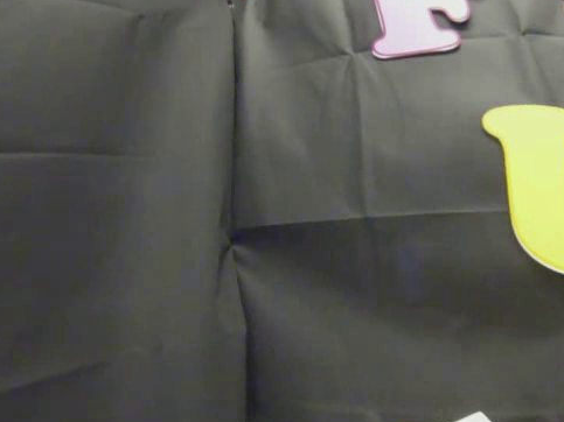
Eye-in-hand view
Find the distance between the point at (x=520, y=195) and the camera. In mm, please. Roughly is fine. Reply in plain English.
By my estimate, the point at (x=520, y=195) is 524 mm from the camera.
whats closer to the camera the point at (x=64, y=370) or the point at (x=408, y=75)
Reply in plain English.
Of the point at (x=64, y=370) and the point at (x=408, y=75), the one in front from the camera's view is the point at (x=64, y=370).
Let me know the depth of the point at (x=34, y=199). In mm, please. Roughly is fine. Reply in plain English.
In camera coordinates, the point at (x=34, y=199) has a depth of 512 mm.
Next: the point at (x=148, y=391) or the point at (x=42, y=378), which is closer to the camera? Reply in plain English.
Looking at the point at (x=148, y=391) and the point at (x=42, y=378), what sits nearer the lens is the point at (x=42, y=378).
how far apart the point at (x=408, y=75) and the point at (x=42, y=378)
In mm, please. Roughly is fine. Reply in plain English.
distance from the point at (x=408, y=75) to the point at (x=42, y=378) is roughly 900 mm
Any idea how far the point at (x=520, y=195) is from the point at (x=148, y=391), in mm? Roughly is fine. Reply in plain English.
Going straight from the point at (x=520, y=195) to the point at (x=148, y=391) covers 771 mm.
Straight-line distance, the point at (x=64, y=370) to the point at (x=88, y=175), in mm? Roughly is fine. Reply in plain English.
Measured in 3D, the distance from the point at (x=64, y=370) to the point at (x=88, y=175) is 378 mm.
